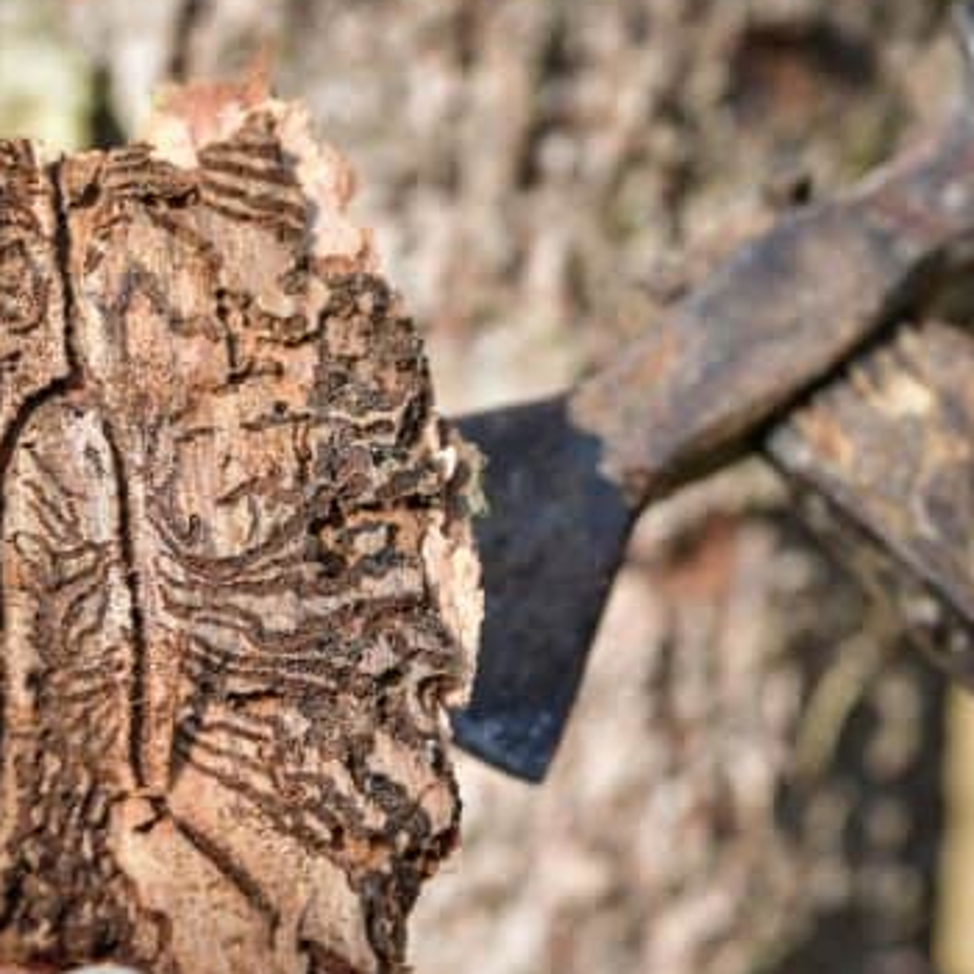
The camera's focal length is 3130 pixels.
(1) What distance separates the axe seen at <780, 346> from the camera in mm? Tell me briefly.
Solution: 357mm, roughly.
